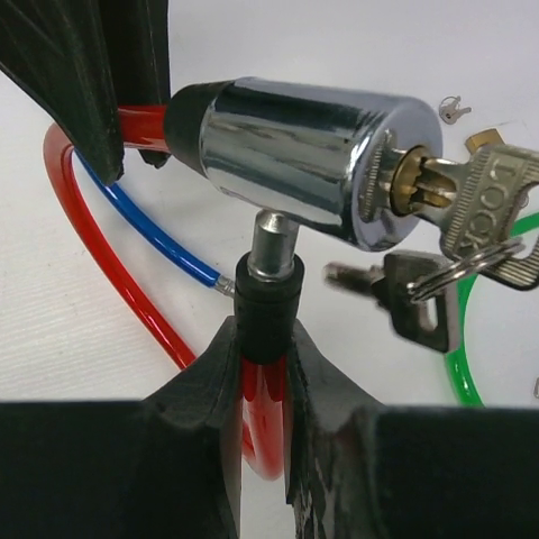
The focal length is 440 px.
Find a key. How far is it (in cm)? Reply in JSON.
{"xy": [491, 185], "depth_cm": 7.2}
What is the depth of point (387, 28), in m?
0.41
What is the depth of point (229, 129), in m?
0.09
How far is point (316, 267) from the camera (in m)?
0.32
